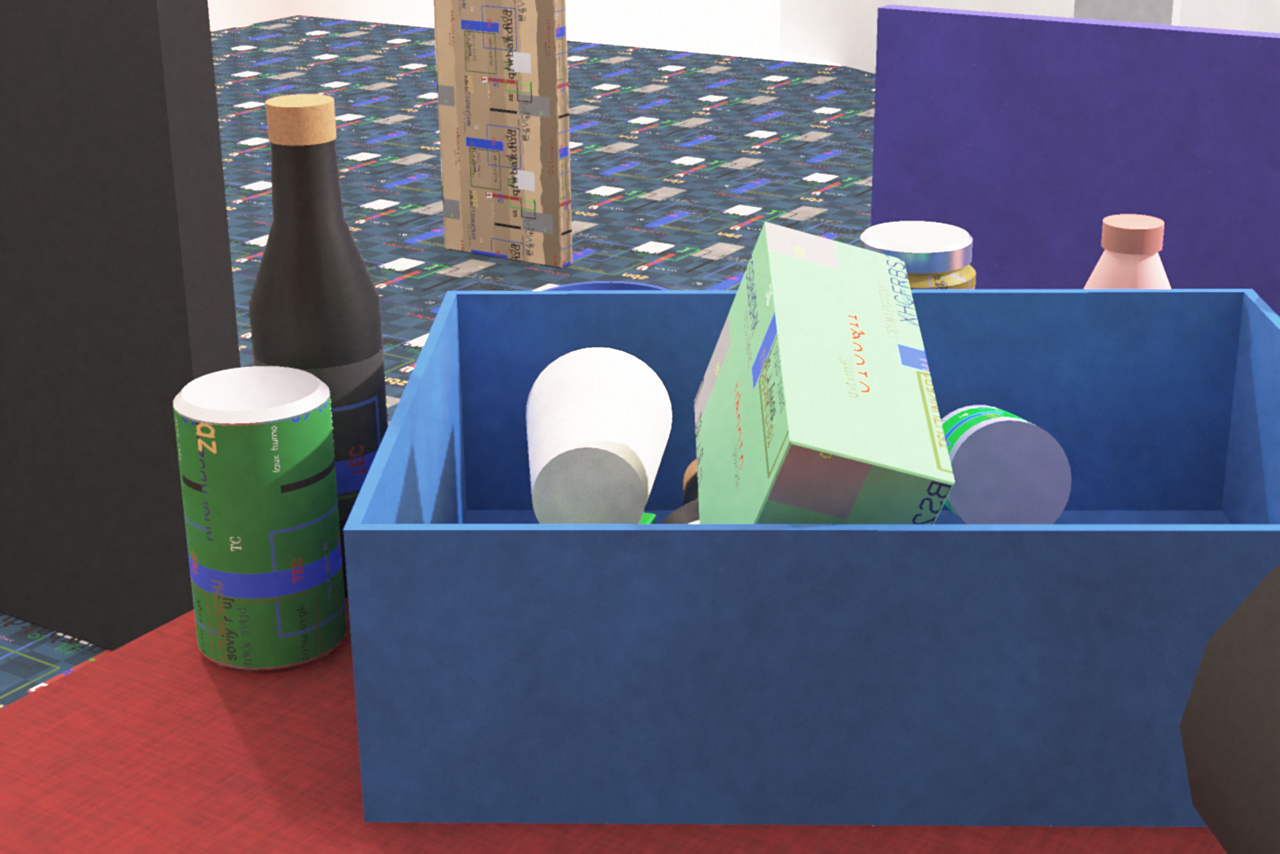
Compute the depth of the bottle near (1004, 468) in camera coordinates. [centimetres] About 82.1 centimeters.
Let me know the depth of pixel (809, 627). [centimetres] About 68.6 centimeters.
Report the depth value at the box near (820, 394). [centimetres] About 70.3 centimeters.
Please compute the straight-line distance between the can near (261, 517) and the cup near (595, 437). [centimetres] About 15.1 centimeters.
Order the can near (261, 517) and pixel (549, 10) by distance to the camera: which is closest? The can near (261, 517).
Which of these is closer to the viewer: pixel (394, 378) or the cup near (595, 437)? The cup near (595, 437).
